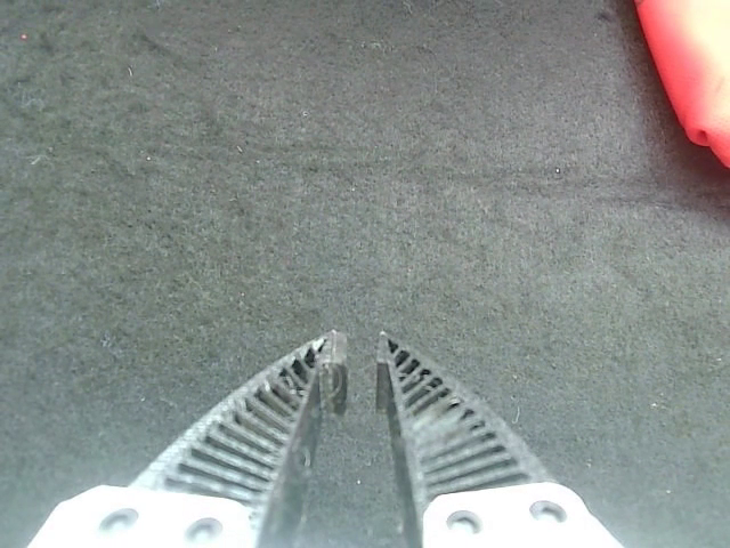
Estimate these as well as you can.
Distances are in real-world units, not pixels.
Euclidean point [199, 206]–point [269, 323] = 5.3 cm
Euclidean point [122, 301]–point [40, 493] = 6.1 cm
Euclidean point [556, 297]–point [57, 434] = 16.7 cm
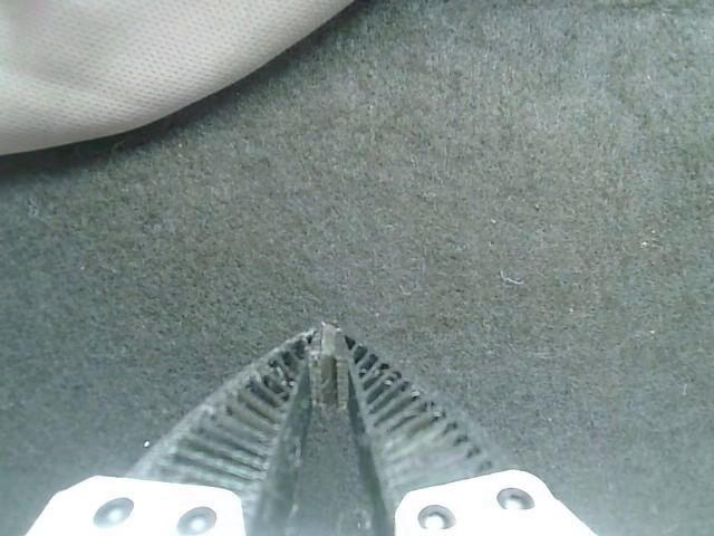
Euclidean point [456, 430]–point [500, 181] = 8.3 cm
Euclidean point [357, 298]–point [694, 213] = 10.2 cm
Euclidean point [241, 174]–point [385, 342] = 6.4 cm
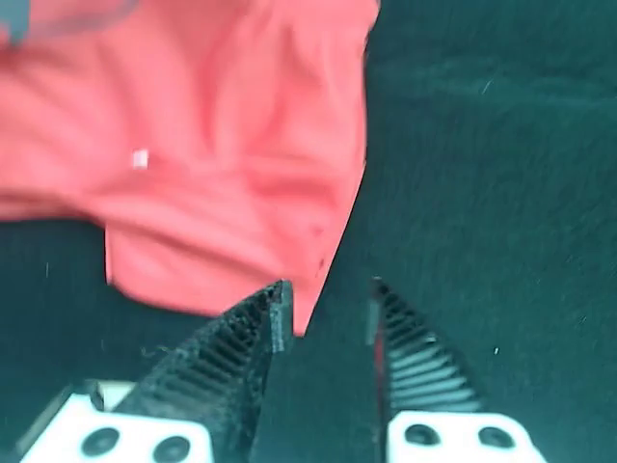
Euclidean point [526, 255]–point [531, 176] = 4.7 cm
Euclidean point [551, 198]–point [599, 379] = 13.3 cm
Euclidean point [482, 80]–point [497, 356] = 16.6 cm
